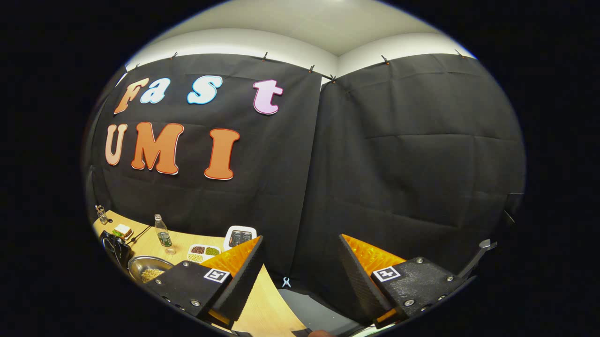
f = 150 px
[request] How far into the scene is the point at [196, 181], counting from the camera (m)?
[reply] 0.674
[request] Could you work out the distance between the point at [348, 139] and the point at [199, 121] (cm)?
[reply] 84.6
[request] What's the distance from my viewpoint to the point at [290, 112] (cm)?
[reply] 92.3
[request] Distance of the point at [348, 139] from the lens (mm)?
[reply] 817
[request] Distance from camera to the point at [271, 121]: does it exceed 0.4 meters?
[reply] Yes.
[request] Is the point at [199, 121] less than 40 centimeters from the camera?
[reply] No.
